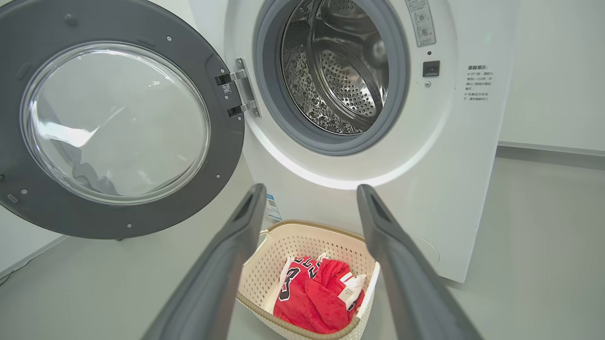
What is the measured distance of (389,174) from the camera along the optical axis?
48.4 centimetres

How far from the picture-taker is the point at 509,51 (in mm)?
273

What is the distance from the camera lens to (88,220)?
0.44 metres

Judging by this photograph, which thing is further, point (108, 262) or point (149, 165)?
point (108, 262)

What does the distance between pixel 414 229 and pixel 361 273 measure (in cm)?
17.9

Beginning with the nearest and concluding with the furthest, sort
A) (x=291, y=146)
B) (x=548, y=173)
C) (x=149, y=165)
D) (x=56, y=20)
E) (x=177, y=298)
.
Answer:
(x=177, y=298)
(x=56, y=20)
(x=149, y=165)
(x=291, y=146)
(x=548, y=173)

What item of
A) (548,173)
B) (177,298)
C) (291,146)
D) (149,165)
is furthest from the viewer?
(548,173)

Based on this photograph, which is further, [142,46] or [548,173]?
[548,173]

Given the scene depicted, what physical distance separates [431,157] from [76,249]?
146.9 centimetres

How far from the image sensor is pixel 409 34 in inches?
13.33

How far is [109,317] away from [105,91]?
699mm

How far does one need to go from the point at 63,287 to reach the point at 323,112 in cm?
115.7

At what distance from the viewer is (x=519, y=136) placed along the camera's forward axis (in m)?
0.84

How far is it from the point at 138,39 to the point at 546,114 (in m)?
1.19

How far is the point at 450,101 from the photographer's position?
1.133 ft

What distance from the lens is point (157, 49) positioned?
1.338 ft

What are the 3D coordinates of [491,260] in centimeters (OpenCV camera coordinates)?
(49.4, 18.7, 58.1)

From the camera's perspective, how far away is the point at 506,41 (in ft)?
0.88

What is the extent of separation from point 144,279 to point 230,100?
699 mm

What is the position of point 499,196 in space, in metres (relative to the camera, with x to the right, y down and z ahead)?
(0.665, 0.026, 0.754)

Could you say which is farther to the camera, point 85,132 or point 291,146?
point 291,146

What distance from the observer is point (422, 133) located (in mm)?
404

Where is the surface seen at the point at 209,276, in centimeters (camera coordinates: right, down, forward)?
(-2.8, 2.7, 7.0)
